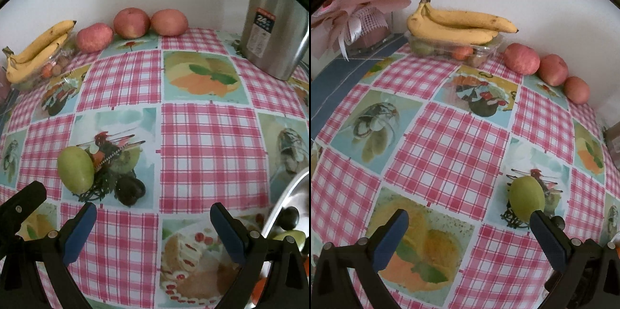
Give me the depth of the dark fruit at column 129, row 191. (in m)
Answer:
around 0.122 meters
Estimate the distance that separates the dark fruit at column 129, row 191 and the spot at pixel column 207, row 159. (in m)
Answer:
around 0.081 meters
What is the depth value of the spot at pixel column 147, row 41? (in m)
Answer:
around 0.221 meters
Let me know the depth of the spot at pixel column 244, row 217. (in m)
Answer:
around 0.117 meters
What's the z-distance of the spot at pixel column 207, row 159 from the camera? (in m)
Answer:
around 0.140 meters
If you stretched a string from the spot at pixel column 111, row 63 straight to the spot at pixel column 244, row 217, how long would it be? (in m)
Answer:
around 0.285 meters
How far would I have to move to get from the spot at pixel column 109, row 123 to the spot at pixel column 96, row 247 in a straight line? (in m)
Answer:
around 0.143 meters
From the camera's point of view, is the spot at pixel column 128, row 247 or the spot at pixel column 109, row 123 farther away?
Answer:
the spot at pixel column 109, row 123
